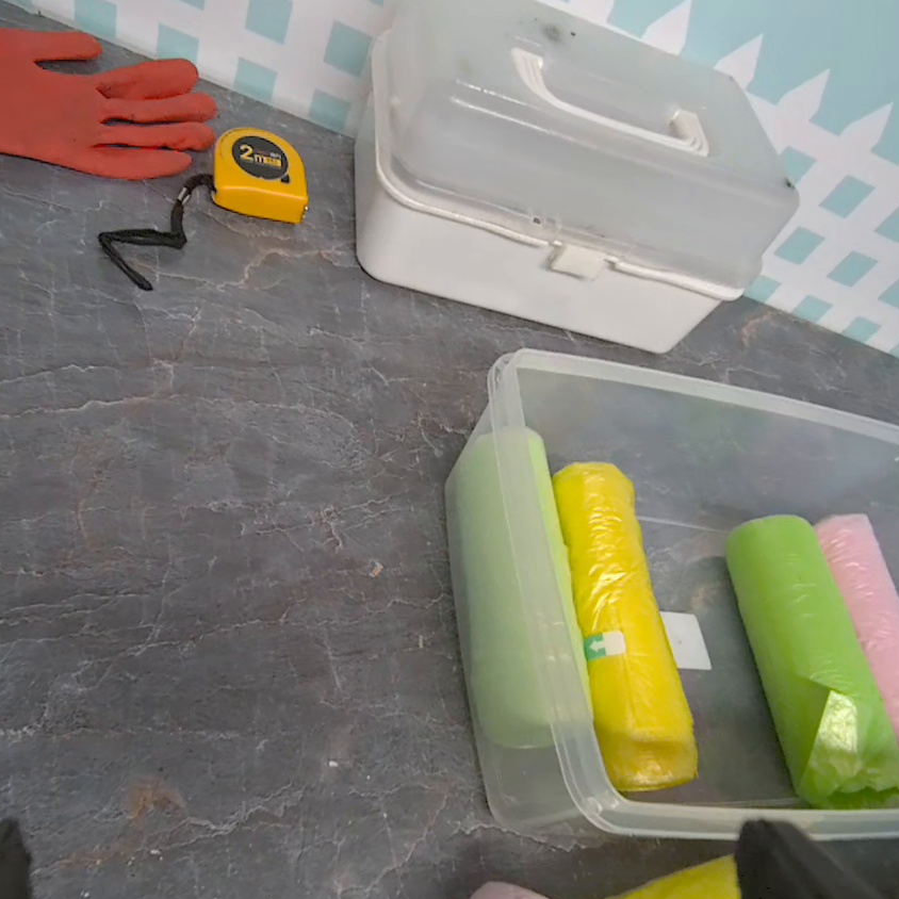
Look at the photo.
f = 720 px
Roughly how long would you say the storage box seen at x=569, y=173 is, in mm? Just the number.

264

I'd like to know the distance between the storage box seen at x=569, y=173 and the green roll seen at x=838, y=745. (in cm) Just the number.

31.1

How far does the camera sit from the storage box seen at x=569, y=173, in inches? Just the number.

16.0

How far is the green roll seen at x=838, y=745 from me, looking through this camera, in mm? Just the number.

345

